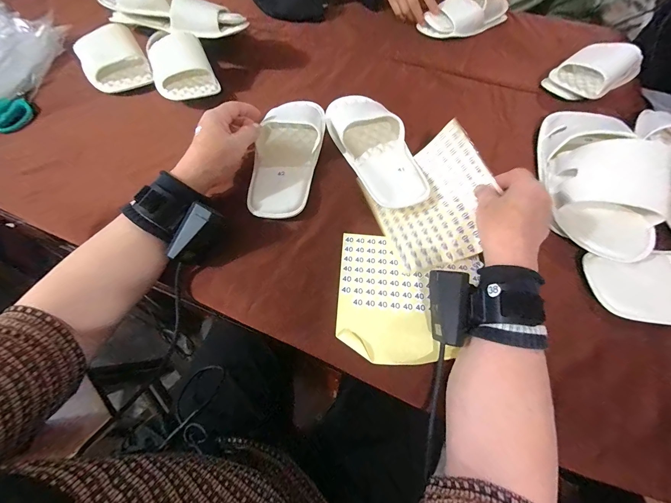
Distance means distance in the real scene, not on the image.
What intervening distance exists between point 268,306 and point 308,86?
440mm

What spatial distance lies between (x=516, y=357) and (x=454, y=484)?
0.377 ft

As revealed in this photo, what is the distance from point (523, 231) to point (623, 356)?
0.17 meters

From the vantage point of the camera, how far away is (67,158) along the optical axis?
0.44 meters

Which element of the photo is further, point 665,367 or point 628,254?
point 628,254

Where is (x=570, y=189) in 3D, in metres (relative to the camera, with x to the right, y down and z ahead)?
(0.300, -0.079, 0.368)

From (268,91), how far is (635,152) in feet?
1.82

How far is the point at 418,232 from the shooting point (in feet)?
1.23

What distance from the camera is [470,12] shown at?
25.28 inches

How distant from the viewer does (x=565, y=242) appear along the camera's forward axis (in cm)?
36.0

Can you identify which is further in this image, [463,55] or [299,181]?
[463,55]

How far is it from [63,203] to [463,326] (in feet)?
1.87

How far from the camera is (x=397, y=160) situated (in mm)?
418

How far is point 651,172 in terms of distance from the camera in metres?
0.34

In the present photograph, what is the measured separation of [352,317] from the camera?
312 millimetres

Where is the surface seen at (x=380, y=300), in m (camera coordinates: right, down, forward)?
(0.051, 0.055, 0.326)

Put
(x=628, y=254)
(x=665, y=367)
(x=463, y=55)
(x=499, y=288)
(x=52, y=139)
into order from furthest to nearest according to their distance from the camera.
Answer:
(x=463, y=55), (x=52, y=139), (x=628, y=254), (x=665, y=367), (x=499, y=288)

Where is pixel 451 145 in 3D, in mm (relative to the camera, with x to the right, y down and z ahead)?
(155, -141, 384)

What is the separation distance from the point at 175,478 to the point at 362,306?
0.23 m

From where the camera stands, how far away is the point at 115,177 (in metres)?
0.46

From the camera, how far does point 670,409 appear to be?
0.27 meters

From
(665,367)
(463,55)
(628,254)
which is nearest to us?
(665,367)

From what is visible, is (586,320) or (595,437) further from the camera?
(586,320)
